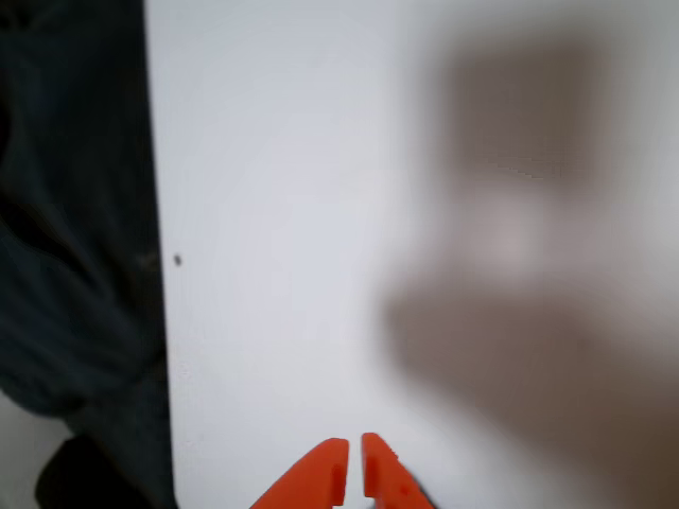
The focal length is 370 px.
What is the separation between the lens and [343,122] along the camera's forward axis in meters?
0.13

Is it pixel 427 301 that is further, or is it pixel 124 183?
pixel 124 183

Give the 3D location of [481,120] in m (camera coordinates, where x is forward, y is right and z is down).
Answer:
(0.108, 0.042, -0.041)

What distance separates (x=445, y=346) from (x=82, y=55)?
31.4cm

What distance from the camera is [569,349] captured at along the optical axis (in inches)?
4.47

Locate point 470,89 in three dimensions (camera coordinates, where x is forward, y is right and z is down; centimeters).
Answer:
(10.7, 3.9, -4.9)

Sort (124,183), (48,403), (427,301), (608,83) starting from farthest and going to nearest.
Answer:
(48,403) > (124,183) > (427,301) > (608,83)

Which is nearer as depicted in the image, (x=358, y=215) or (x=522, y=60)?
(x=522, y=60)

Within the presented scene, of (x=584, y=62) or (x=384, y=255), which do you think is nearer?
(x=584, y=62)

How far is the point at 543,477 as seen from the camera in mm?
131

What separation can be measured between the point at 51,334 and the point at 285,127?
0.42m

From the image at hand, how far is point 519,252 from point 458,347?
0.04 meters

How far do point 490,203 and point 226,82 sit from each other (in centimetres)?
12.0

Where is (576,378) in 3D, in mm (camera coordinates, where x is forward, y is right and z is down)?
(115, 74, 37)

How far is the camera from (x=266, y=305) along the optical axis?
0.19m

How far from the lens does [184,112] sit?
0.18 metres

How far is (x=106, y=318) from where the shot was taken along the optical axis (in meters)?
0.38

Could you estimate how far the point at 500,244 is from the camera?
0.12 metres

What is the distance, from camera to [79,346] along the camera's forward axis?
41.6 centimetres

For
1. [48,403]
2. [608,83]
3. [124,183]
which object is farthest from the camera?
[48,403]

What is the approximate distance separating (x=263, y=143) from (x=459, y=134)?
0.272ft

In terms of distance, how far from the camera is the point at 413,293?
0.14 m

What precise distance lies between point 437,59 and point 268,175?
82 mm
